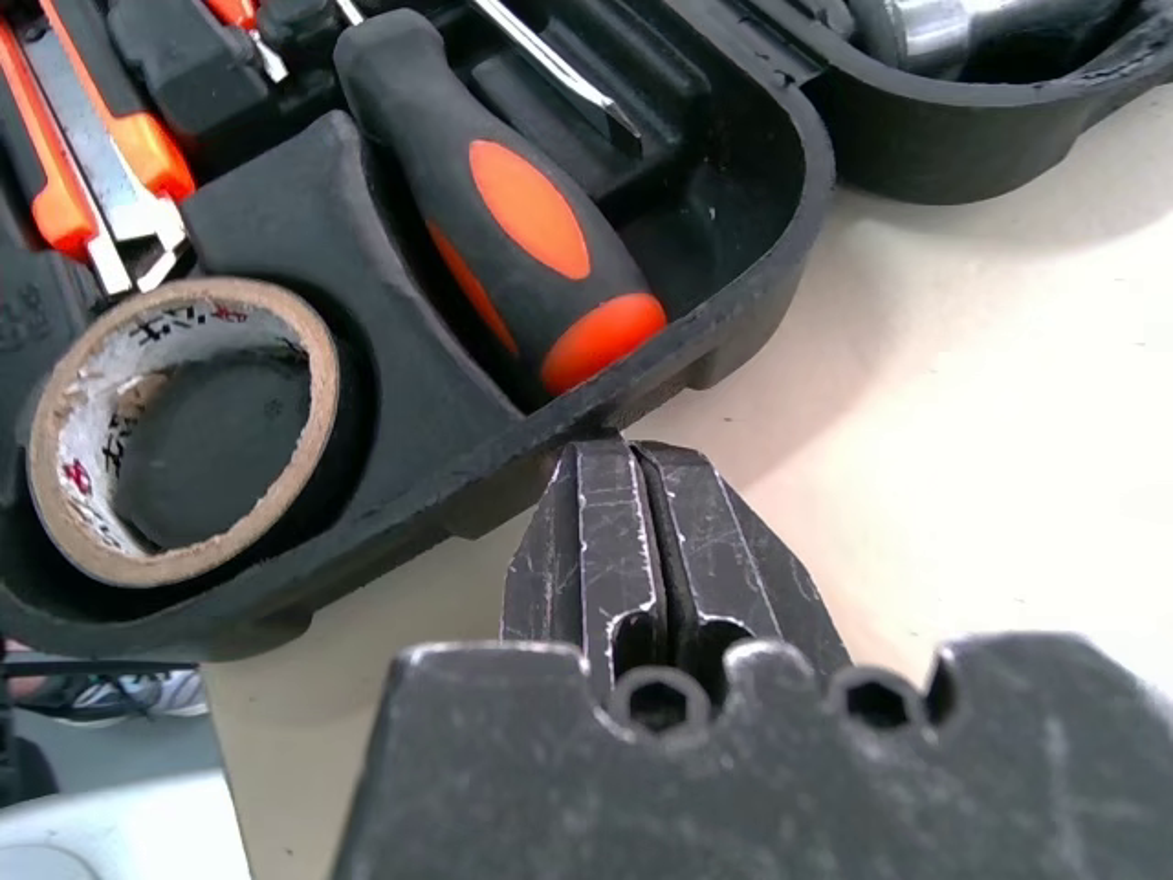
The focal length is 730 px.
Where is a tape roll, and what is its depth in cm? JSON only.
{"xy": [186, 431], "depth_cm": 12.0}
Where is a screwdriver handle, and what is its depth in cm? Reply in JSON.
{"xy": [523, 228], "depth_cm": 11.3}
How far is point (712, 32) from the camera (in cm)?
12.3
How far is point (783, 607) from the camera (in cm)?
6.3
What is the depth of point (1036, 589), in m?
0.104
